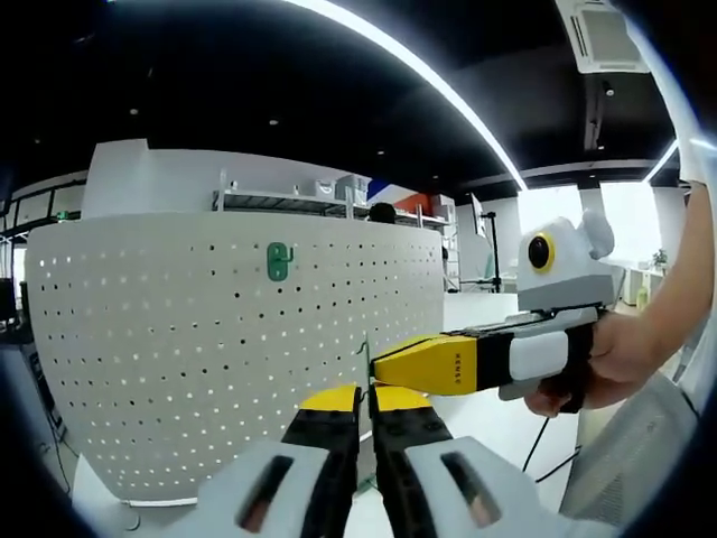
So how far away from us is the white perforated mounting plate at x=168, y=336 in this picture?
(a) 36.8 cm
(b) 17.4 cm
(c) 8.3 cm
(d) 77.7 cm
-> b
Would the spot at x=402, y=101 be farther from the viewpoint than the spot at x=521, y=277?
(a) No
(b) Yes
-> b
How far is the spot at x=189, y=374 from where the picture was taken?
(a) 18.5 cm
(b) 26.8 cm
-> a
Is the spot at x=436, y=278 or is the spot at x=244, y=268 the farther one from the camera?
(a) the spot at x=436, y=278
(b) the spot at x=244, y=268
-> a
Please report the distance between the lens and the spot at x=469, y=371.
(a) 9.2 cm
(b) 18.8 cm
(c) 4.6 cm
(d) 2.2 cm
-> a
